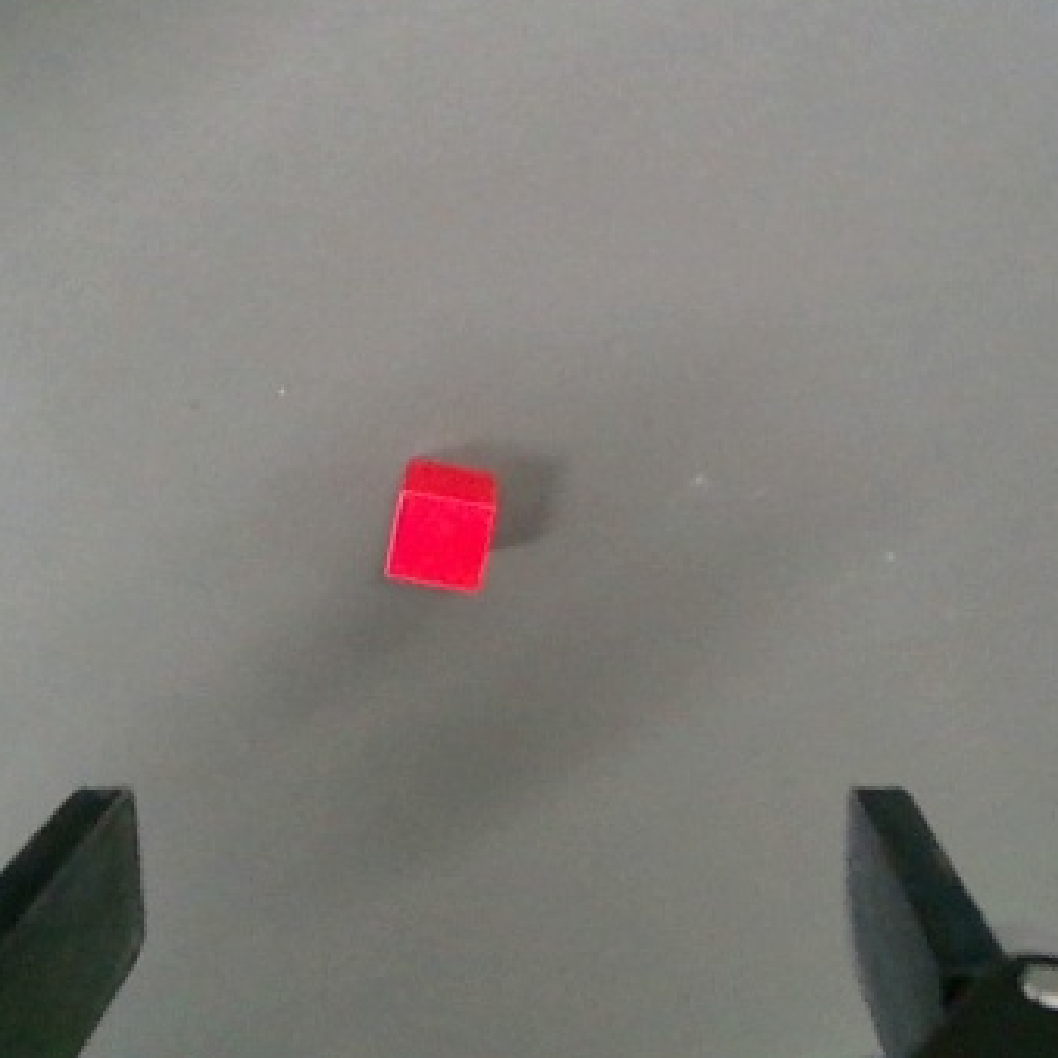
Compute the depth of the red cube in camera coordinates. ~0.439 meters
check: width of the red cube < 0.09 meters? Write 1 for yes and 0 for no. 1
